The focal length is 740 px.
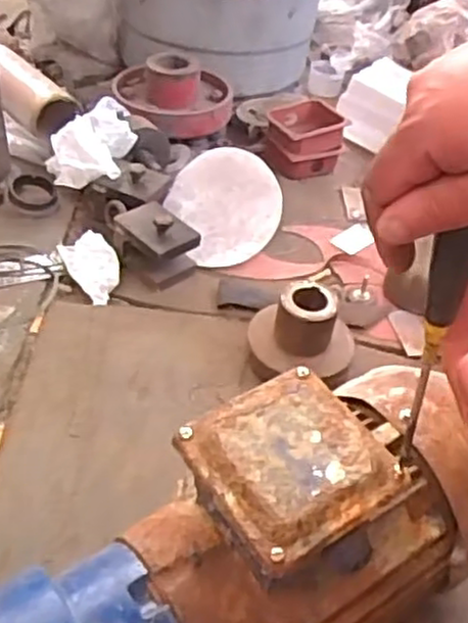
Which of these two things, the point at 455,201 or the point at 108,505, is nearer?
the point at 455,201

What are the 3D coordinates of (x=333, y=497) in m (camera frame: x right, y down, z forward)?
(0.057, 0.106, 0.433)

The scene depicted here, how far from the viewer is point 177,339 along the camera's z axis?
861mm

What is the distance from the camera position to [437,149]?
12.34 inches

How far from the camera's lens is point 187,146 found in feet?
3.735

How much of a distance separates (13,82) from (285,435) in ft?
3.066

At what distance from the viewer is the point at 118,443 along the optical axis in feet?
2.476

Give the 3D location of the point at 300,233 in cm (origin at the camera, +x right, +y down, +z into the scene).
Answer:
(9.3, -10.9, 102.7)

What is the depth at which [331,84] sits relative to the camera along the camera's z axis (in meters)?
1.402

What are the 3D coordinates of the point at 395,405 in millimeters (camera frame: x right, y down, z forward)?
(119, 69, 552)

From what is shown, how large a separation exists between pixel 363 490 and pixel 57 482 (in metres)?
0.362

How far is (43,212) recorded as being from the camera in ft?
3.408

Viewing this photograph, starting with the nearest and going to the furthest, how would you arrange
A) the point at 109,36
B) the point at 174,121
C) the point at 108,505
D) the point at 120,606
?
the point at 120,606 < the point at 108,505 < the point at 174,121 < the point at 109,36

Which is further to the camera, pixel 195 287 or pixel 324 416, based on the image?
pixel 195 287

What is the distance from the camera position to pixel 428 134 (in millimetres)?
312

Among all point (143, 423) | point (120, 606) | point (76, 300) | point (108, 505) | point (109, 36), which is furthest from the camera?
point (109, 36)

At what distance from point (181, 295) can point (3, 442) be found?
27.9 centimetres

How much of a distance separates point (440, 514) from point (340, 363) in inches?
11.56

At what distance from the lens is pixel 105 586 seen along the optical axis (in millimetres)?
477

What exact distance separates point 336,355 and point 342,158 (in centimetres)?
47.0

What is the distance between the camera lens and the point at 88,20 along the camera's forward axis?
1.319 m

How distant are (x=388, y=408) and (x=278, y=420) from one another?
0.392ft

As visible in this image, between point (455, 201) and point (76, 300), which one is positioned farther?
point (76, 300)
